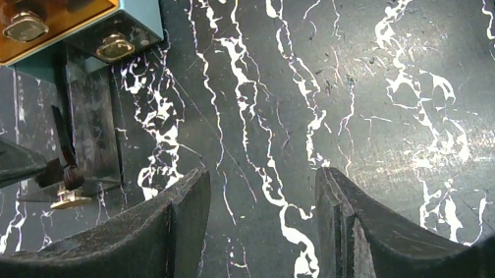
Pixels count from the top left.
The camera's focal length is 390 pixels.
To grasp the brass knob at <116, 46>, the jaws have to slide left.
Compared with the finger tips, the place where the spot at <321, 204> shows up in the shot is lower.
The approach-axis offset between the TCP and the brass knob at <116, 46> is 26.4cm.
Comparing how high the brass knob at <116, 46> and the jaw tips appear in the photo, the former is higher.
